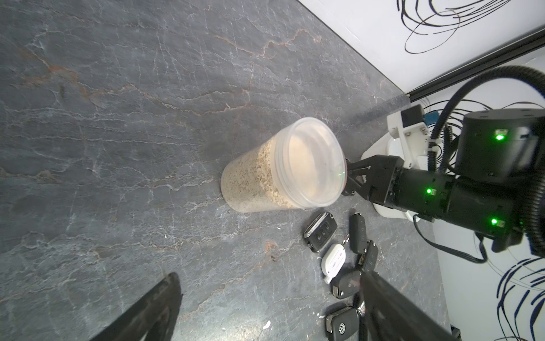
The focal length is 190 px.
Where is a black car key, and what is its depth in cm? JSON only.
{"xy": [318, 233], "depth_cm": 27.7}
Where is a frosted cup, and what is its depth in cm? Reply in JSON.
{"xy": [288, 174], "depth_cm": 12.6}
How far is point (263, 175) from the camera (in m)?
0.149
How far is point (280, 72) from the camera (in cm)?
31.7
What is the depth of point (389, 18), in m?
0.472
